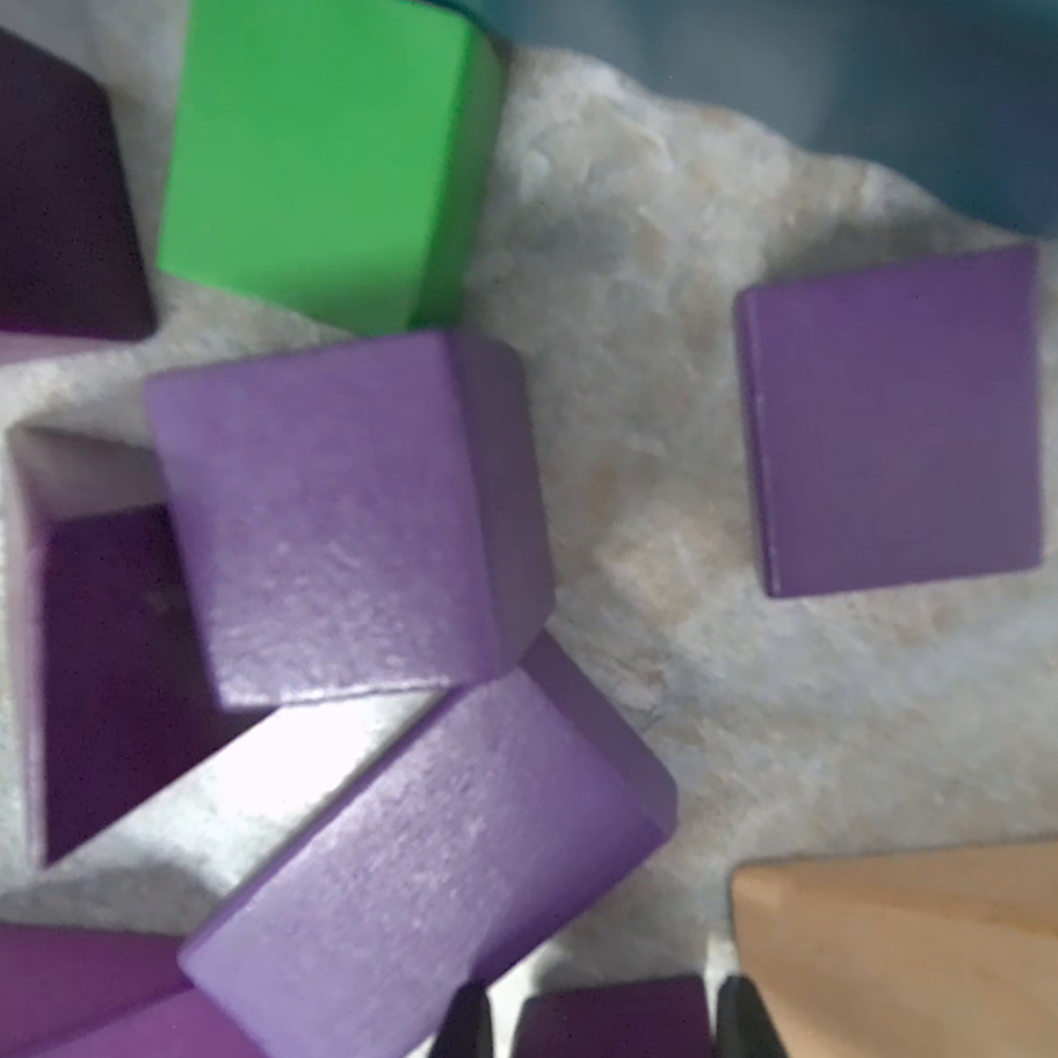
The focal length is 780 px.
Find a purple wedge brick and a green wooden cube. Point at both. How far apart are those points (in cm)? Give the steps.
Purple wedge brick: pixel (511, 811), depth ≈ 8.8 cm
Green wooden cube: pixel (340, 80), depth ≈ 7.3 cm
Offset across the image ≈ 6.9 cm
Depth offset = 8.8 - 7.3 = 1.5 cm
Total distance = sqrt(offset across the image^2 + depth offset^2) = sqrt(6.9^2 + 1.5^2) = 7.1 cm
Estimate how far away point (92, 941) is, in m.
0.107
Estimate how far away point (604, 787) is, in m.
0.086
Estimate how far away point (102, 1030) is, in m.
0.097
